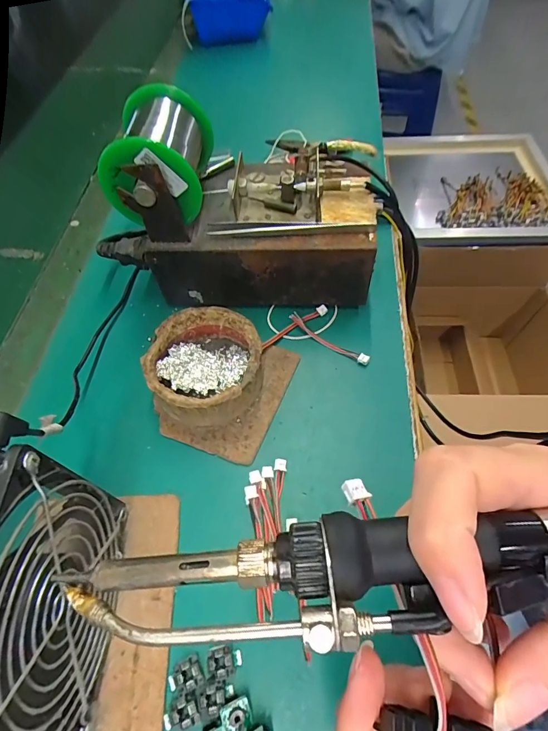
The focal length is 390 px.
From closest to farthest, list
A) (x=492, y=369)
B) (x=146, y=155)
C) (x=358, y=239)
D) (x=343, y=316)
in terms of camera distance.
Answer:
(x=146, y=155) → (x=358, y=239) → (x=343, y=316) → (x=492, y=369)

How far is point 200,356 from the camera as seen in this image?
0.315 m

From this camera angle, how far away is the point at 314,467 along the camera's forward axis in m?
0.276

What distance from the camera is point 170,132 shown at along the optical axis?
273 mm

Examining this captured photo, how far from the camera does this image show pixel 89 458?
286mm

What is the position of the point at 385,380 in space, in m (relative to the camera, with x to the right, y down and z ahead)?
(0.091, 0.012, 0.319)

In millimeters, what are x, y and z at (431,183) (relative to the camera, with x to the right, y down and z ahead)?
(436, -504, 1081)

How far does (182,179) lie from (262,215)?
6.8cm

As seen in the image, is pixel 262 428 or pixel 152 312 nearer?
pixel 262 428

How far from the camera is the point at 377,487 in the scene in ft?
0.882

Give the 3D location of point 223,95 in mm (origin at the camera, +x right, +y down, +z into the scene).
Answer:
(-139, -738, 1068)

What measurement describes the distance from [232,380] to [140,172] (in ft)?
0.507

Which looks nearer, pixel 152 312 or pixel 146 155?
pixel 146 155

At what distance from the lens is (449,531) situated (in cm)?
9.6

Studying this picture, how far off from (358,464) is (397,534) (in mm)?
169

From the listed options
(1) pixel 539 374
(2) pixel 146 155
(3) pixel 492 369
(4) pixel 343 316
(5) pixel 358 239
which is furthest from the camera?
(3) pixel 492 369

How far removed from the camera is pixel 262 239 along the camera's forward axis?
29.7 centimetres

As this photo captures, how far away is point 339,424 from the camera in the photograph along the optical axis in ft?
0.965

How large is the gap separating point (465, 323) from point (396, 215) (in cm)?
92.4

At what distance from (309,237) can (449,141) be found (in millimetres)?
1112

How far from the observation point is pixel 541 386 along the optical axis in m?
1.153

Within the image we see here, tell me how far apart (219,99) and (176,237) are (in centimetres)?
101.7

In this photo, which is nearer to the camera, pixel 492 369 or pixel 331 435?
pixel 331 435
